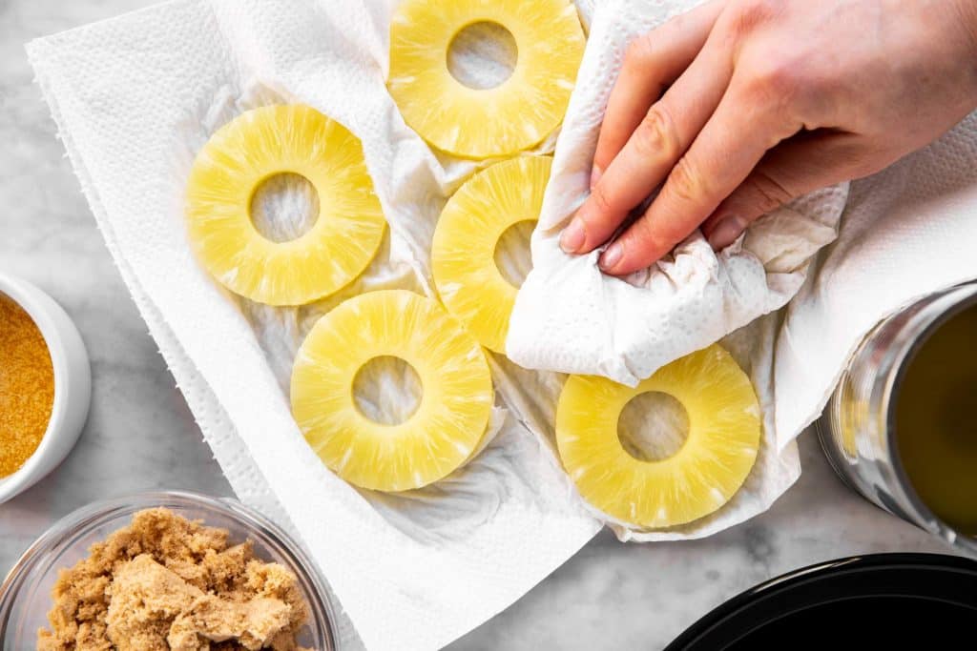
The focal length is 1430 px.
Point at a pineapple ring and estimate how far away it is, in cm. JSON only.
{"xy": [436, 409], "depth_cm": 57.5}
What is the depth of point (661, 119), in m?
0.522
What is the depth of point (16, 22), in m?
0.619
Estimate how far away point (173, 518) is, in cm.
55.1
